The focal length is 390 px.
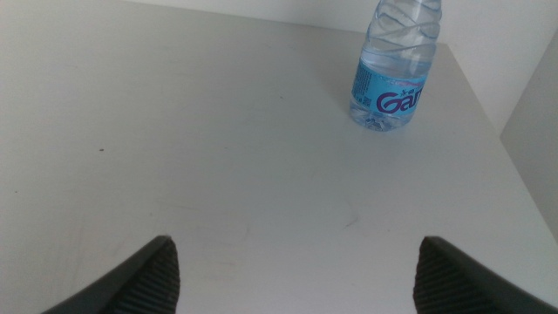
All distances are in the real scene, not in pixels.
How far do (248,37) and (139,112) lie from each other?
0.728 ft

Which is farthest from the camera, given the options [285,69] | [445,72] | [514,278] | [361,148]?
[445,72]

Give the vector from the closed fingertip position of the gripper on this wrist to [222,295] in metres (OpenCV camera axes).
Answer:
(-0.041, 0.055, 0.128)

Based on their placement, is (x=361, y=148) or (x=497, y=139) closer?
(x=361, y=148)

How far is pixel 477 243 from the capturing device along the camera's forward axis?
0.303 meters

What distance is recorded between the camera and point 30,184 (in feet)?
0.973

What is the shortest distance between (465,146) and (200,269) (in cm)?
29.1

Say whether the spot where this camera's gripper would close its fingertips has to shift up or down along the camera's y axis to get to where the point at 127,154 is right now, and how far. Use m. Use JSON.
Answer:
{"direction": "up", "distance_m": 0.033}

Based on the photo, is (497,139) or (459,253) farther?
(497,139)

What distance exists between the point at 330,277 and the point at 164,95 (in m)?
0.254

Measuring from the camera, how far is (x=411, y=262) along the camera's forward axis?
0.283 meters

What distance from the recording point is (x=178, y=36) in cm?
51.8

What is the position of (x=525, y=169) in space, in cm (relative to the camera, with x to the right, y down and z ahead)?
(35.9, 1.9, 57.7)

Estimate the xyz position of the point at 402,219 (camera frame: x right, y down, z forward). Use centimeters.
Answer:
(9.8, 5.0, 31.4)

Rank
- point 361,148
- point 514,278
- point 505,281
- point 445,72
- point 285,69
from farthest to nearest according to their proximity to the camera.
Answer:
point 445,72 → point 285,69 → point 361,148 → point 514,278 → point 505,281

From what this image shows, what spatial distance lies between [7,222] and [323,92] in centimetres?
32.0

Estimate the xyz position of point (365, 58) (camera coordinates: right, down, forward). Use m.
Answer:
(0.081, -0.090, 0.366)

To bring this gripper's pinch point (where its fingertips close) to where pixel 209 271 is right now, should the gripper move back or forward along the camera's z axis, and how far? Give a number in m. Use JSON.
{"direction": "forward", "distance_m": 0.140}

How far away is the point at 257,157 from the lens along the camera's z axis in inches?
13.80

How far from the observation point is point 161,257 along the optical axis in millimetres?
101

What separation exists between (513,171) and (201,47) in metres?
0.377

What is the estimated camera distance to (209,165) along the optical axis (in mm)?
336

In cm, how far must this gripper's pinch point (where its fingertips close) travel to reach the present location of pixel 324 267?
16.1

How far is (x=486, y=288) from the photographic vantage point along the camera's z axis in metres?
0.085

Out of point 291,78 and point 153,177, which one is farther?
point 291,78

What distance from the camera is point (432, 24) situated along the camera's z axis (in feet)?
1.139

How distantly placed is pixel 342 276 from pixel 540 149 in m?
0.436
